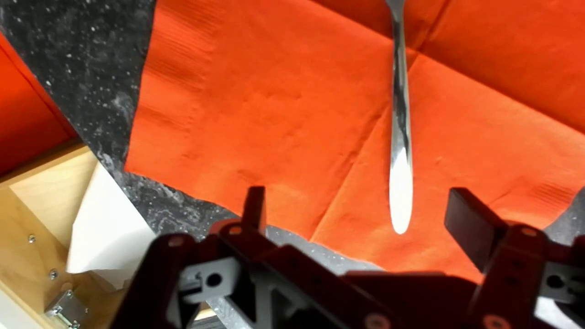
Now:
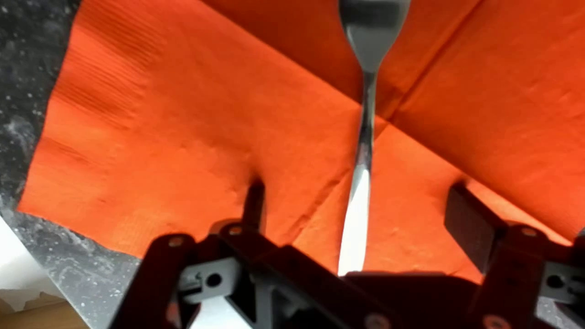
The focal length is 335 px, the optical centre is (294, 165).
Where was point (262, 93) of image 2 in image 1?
[305, 44]
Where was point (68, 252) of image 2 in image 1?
[164, 205]
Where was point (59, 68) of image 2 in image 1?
[147, 47]
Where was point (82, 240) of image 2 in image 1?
[173, 193]
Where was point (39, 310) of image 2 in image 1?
hidden
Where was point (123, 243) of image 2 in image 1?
[204, 192]
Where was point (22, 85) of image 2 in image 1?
[122, 66]
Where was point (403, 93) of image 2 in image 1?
[430, 24]
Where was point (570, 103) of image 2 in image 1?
out of view
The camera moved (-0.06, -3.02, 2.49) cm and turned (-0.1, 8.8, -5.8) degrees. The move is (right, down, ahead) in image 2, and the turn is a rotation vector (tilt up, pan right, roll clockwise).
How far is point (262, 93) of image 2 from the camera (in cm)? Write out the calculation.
Match in image 1: (305, 44)
Lens distortion: small
Without the rotation = (305, 44) rotated by (0.1, -8.8, 5.8) degrees = (266, 42)
Parallax in y = 42 − 93 = -51 px
Pixels from centre = 42 − 165 = -123 px
Depth = (focal length × move down − pixels from centre × move ahead) ÷ parallax = (335 × (-3.02) − (-123) × 2.49) ÷ (-51) = (-1011.7 − (-306.27)) ÷ (-51) = -705.43 ÷ (-51) = 13.8 cm
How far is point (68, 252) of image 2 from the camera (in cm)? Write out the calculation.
Match in image 1: (164, 205)
Lens distortion: small
Without the rotation = (164, 205) rotated by (0.1, -8.8, 5.8) degrees = (97, 190)
Parallax in y = 190 − 252 = -62 px
Pixels from centre = 190 − 165 = 25 px
Depth = (focal length × move down − pixels from centre × move ahead) ÷ parallax = (335 × (-3.02) − 25 × 2.49) ÷ (-62) = (-1011.7 − 62.25) ÷ (-62) = -1073.95 ÷ (-62) = 17.3 cm
